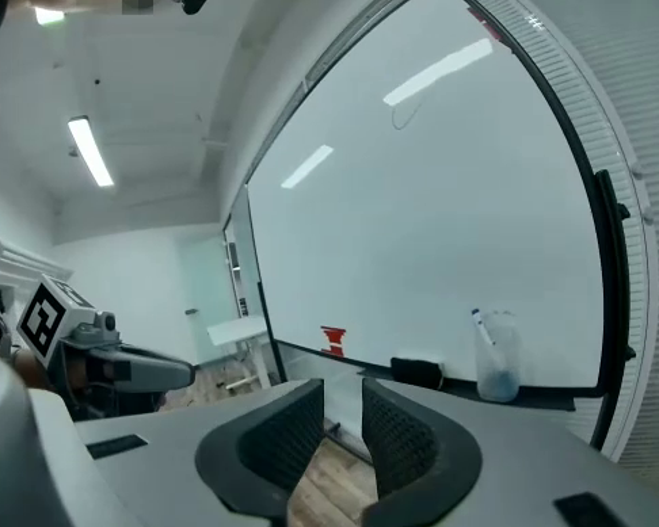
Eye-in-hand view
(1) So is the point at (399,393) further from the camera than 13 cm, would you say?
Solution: no
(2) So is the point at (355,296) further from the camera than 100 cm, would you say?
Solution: no
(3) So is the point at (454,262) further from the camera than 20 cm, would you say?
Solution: yes
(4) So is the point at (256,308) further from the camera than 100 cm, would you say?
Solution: yes
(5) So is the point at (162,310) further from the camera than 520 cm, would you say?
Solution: no
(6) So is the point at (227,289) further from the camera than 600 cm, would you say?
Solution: no
